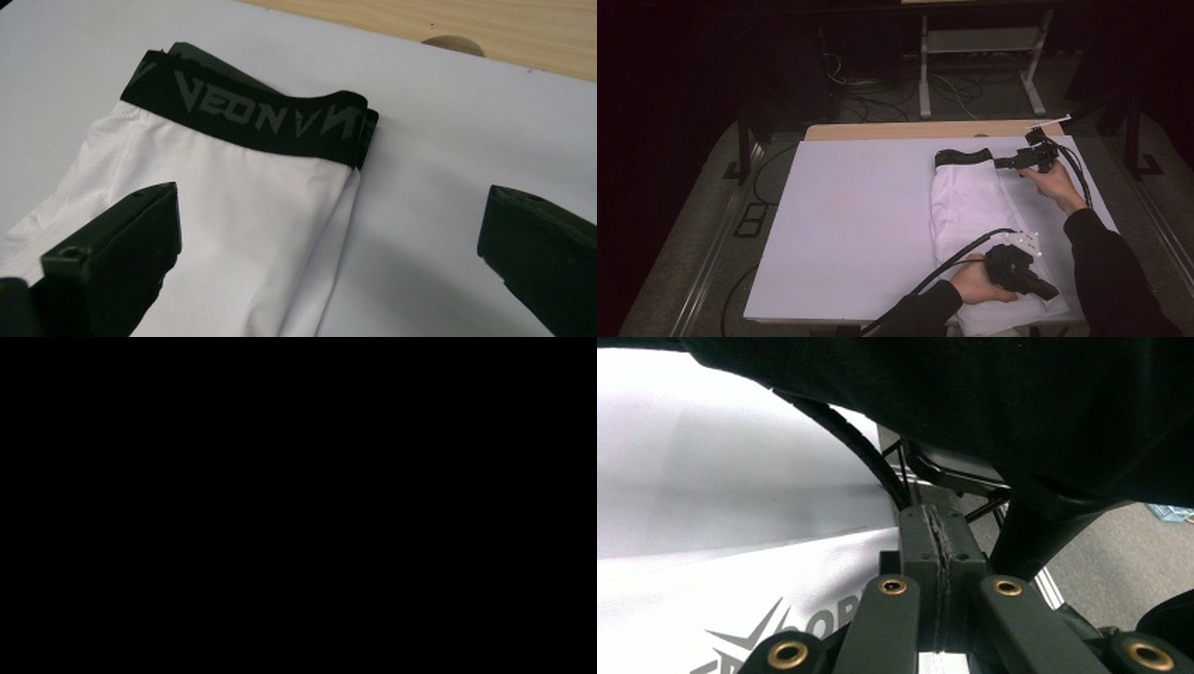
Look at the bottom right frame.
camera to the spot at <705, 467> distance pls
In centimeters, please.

The depth is 17.6 centimeters.

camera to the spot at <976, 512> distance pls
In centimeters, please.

The depth is 76.3 centimeters.

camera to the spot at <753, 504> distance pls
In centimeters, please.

The depth is 17.1 centimeters.

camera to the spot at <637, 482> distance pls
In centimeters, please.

The depth is 15.7 centimeters.

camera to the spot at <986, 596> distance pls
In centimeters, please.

The depth is 7.0 centimeters.

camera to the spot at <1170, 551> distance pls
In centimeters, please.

The depth is 158.7 centimeters.

